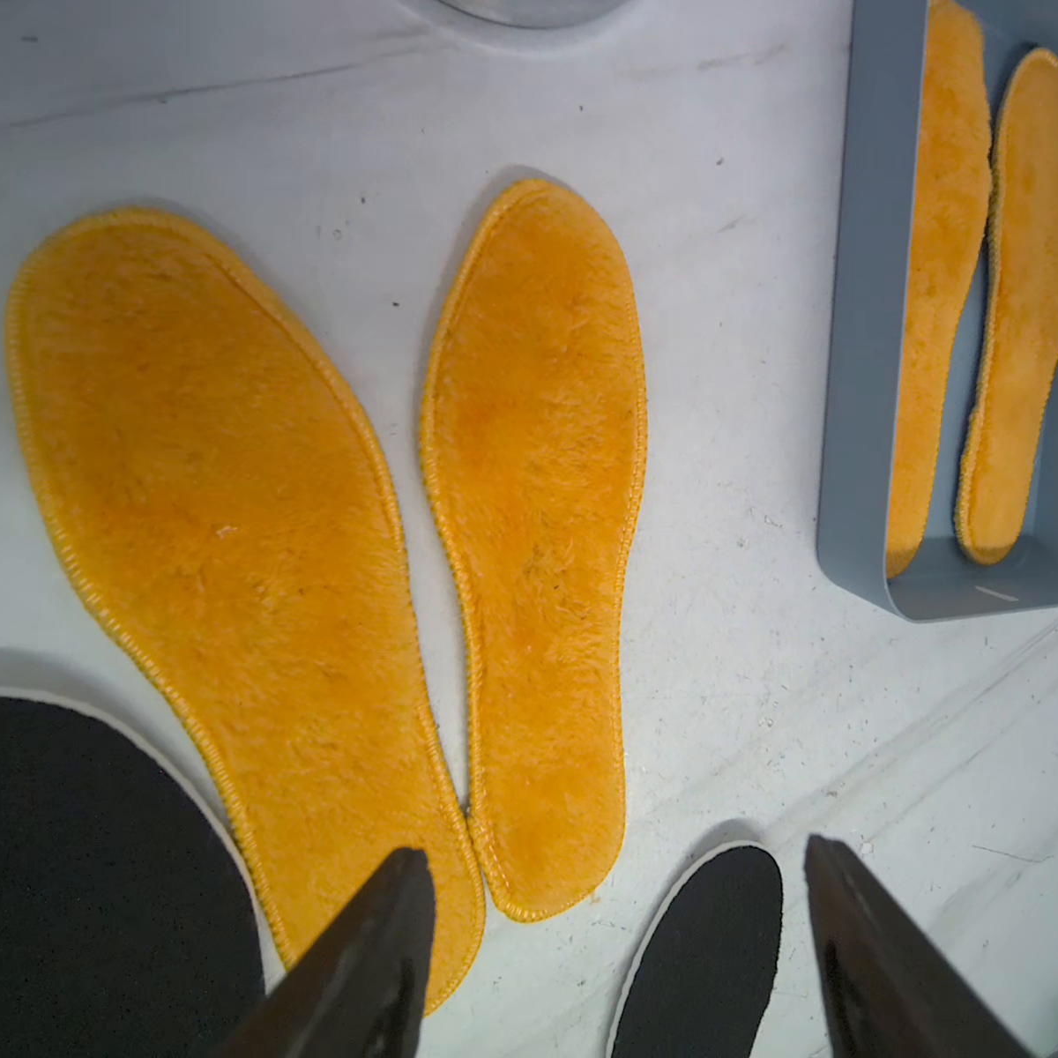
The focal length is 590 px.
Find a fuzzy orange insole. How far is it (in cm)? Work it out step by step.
Location: (206, 465)
Endpoints: (83, 220), (454, 988)
Apparent size = √((454 − 83)² + (988 − 220)²) = 853 px
Real size ≈ 24.1 cm
Depth = focal length × real size / apparent size = 590 × 24.1 / 853 = 16.7 cm
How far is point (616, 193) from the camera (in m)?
0.208
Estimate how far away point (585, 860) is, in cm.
22.6
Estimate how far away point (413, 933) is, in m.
0.088
